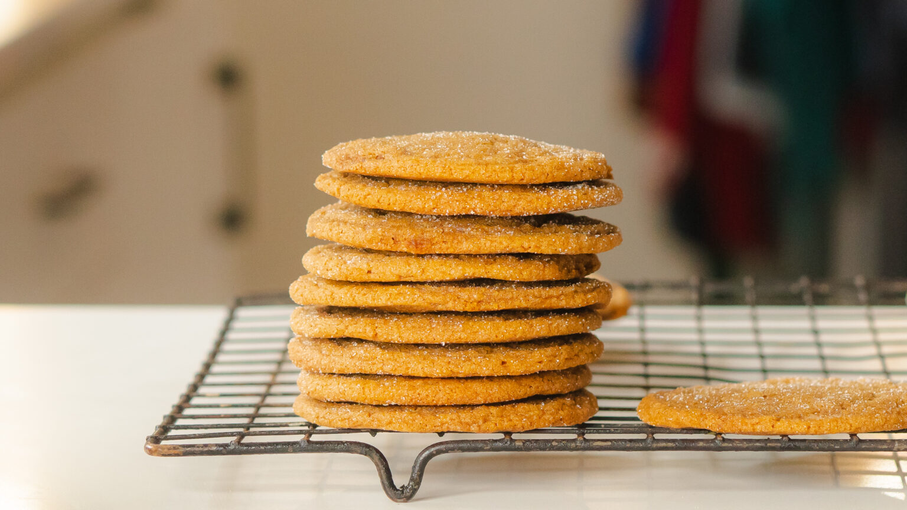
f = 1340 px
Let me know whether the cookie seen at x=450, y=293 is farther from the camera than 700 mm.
nope
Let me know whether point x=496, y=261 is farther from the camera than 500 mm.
nope
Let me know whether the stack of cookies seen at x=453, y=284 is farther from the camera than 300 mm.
yep
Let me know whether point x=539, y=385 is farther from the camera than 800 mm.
nope
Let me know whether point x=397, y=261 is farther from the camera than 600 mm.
nope
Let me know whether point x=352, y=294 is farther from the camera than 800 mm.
nope
